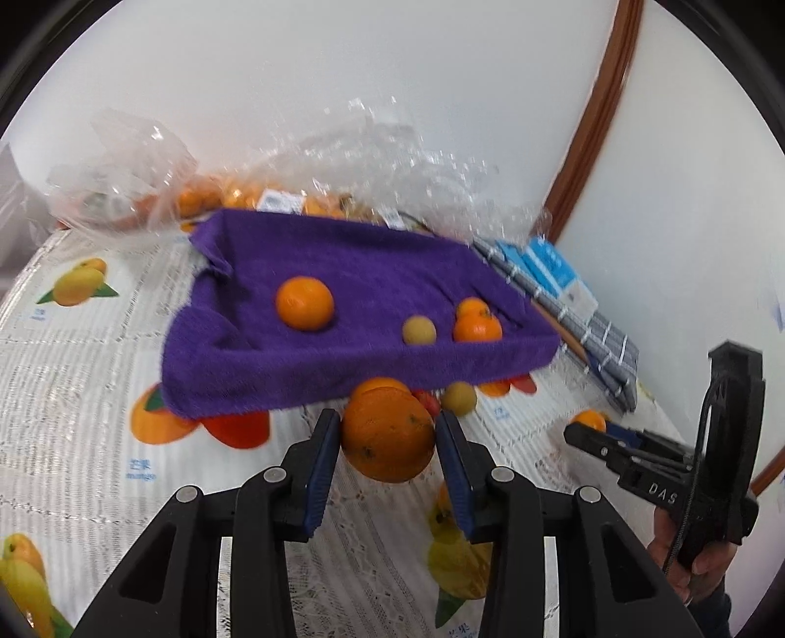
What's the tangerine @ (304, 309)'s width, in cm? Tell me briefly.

4.1cm wide.

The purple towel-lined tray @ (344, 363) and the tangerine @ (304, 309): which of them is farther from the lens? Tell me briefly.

That would be the tangerine.

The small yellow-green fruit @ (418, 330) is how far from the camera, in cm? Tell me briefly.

The camera is 22.7cm from the small yellow-green fruit @ (418, 330).

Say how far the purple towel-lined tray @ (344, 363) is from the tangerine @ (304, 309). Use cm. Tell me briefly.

roughly 5.7cm

